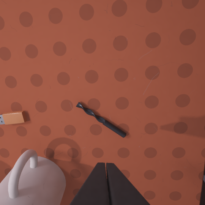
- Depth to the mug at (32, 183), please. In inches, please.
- 7.9 in.
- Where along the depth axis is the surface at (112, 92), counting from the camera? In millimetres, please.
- 213 mm.
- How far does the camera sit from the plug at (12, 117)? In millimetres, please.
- 222 mm.
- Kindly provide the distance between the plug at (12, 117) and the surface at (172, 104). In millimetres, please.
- 209 mm.
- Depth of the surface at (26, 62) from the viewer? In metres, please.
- 0.207 m.
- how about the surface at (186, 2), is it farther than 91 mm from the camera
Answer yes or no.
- Yes.
